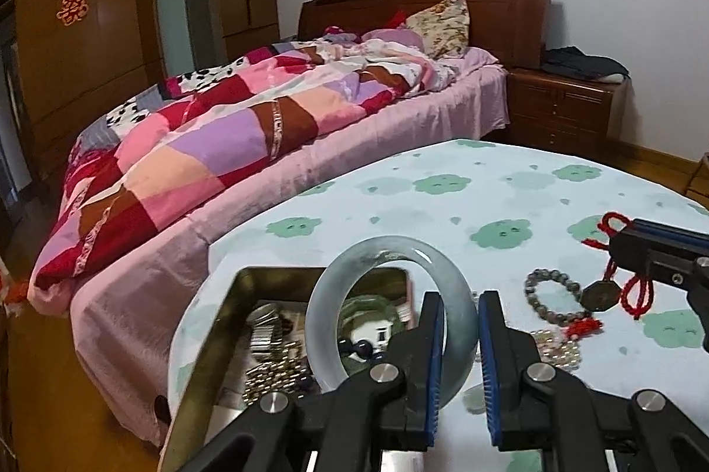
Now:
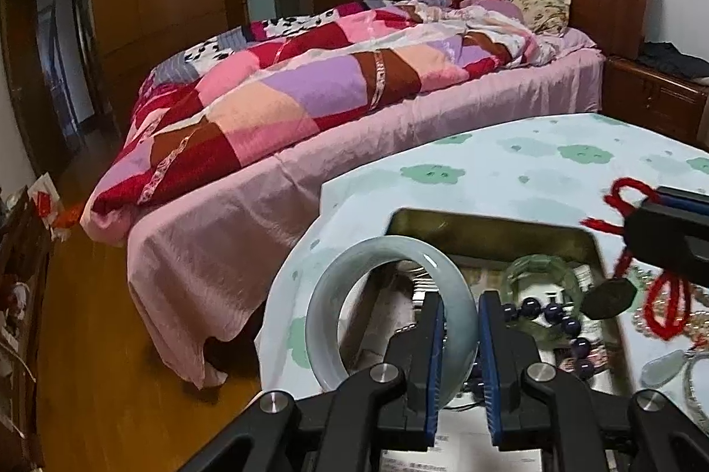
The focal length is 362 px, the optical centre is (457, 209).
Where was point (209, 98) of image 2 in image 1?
[126, 166]
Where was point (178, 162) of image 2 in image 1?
[103, 233]
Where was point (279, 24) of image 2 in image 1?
[193, 78]
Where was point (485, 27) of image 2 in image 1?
[383, 60]
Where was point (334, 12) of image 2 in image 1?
[244, 59]
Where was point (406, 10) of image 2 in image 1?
[307, 52]
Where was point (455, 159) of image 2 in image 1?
[316, 208]
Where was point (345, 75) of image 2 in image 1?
[244, 130]
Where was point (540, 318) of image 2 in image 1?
[358, 354]
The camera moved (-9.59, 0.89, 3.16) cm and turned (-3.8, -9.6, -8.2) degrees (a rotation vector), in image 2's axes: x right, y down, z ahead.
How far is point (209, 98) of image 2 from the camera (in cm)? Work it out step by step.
Match in image 1: (126, 166)
Lens distortion: too large to triangulate
Depth by eye ~ 80.4 cm
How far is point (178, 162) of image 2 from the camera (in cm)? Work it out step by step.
Match in image 1: (103, 233)
Lens distortion: too large to triangulate
Depth by eye ~ 60.1 cm
